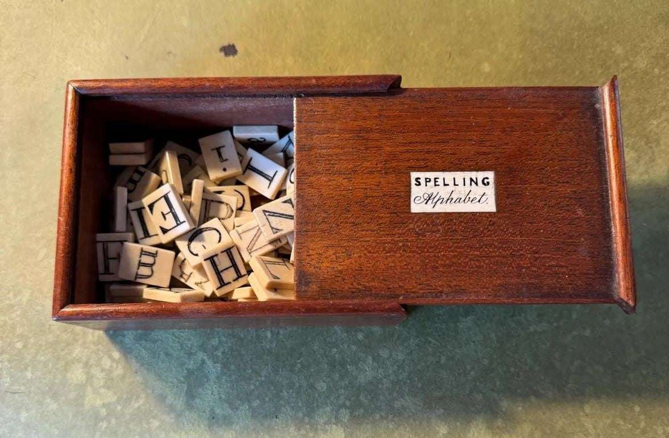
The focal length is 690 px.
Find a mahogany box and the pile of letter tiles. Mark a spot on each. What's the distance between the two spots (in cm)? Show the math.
Mahogany box: at (378, 195), depth ~ 24.5 cm
Pile of letter tiles: at (201, 219), depth ~ 28.2 cm
Gap in the image plane ~ 7.0 cm
Depth gap = 28.2 - 24.5 = 3.7 cm
Straight-line distance = sqrt(gap in the image plane**2 + depth gap**2) = sqrt(7.0**2 + 3.7**2) = 7.9 cm
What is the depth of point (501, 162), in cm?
24.4
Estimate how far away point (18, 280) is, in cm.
30.1
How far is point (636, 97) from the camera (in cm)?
31.4
